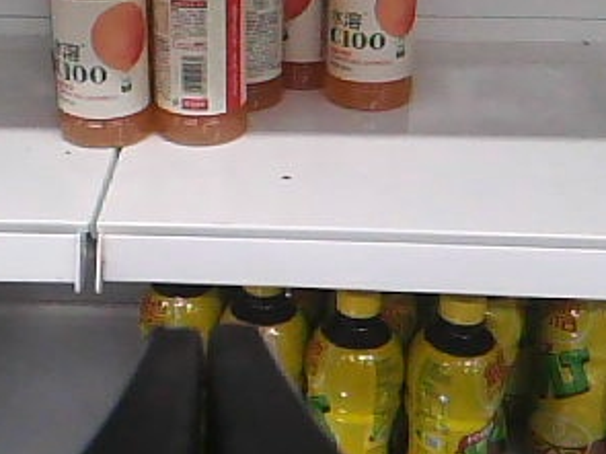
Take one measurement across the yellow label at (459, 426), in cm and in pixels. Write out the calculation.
Actual size ≈ 5.3 cm
Edges: (410, 421), (490, 430)
Size in the image = sqrt((490 - 410)^2 + (430 - 421)^2) = 81 px
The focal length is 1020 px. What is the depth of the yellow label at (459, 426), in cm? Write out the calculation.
Depth = focal length * actual size / size in the image = 1020 * 5.3 / 81 = 66.7 cm
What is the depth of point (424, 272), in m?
0.569
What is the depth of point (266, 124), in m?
0.708
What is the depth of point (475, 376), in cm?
67.3
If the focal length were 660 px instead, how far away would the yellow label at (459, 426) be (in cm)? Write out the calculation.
Depth = focal length * actual size / size in the image = 660 * 5.3 / 81 = 43.2 cm
